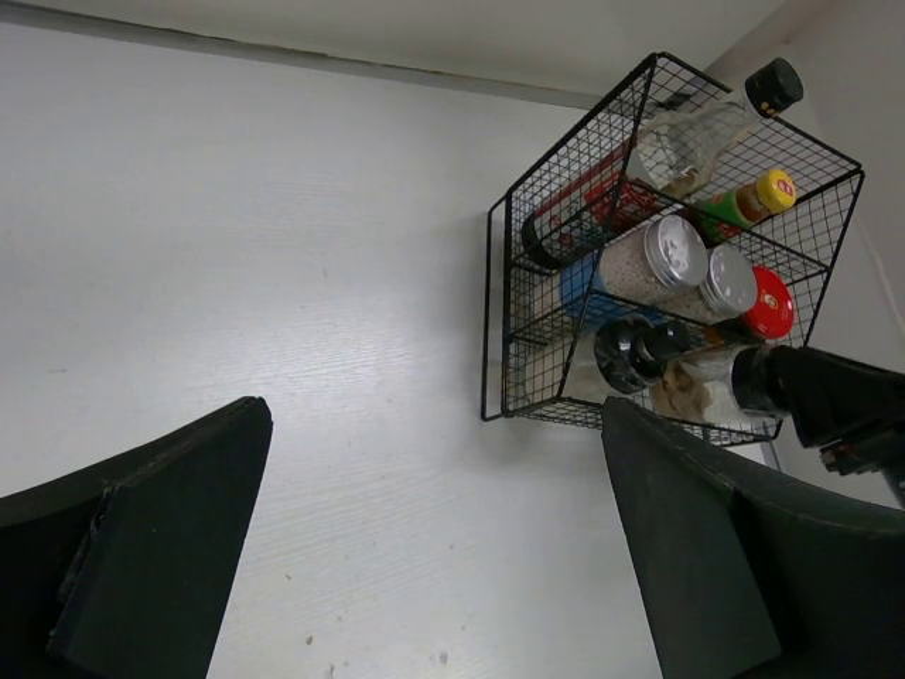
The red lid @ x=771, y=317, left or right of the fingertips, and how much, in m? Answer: right 0.266 m
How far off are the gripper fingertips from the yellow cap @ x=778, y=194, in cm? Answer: 38.8 cm
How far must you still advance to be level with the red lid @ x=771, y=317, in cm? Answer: 22.1 cm
